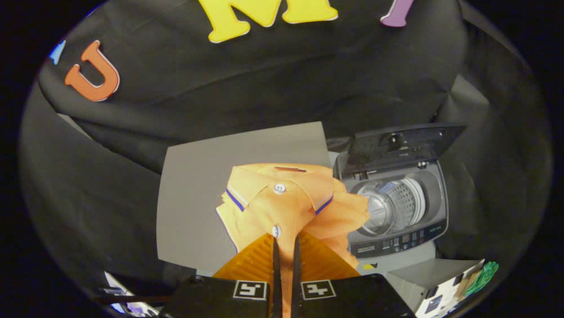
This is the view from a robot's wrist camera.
At which pixel can you see the washing machine lid, and how far away, in centimetres?
(401, 146), 36 cm
Tell me the distance from the viewpoint to the spot at pixel (380, 84). Roughly is fine. Use a full sentence.
Relative to the camera, the spot at pixel (380, 84) sits at a depth of 65 cm.
Find a small grey washing machine and give the pixel.
(401, 208)
For this image, is the spot at pixel (316, 251) less than 5.6 cm away from the camera? Write 1 for yes and 0 for no.
0
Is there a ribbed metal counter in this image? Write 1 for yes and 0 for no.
0
